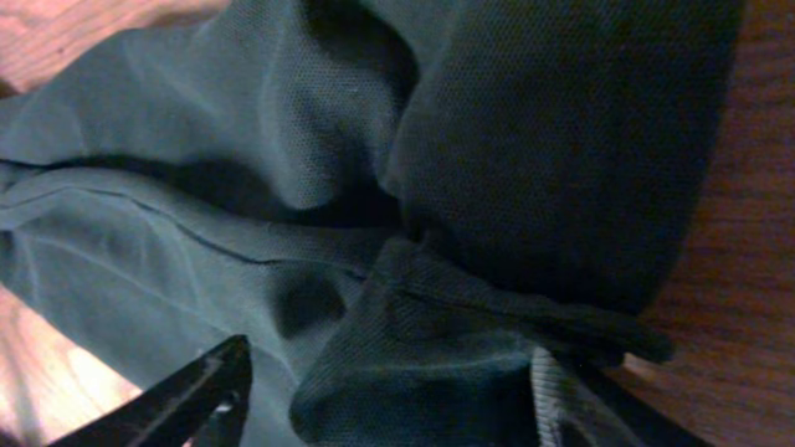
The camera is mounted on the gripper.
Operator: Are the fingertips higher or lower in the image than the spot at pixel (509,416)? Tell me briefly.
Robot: In the image, the fingertips appear higher than the spot at pixel (509,416).
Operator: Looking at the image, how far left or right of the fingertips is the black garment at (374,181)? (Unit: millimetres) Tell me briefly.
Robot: I'd say 5mm to the left.
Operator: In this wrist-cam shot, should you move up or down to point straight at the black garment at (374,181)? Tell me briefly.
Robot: It's up.
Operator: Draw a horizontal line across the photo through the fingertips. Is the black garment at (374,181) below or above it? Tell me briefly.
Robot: In the photo, the black garment at (374,181) is above the fingertips.
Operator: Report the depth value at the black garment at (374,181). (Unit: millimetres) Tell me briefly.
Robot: I'd say 109mm.
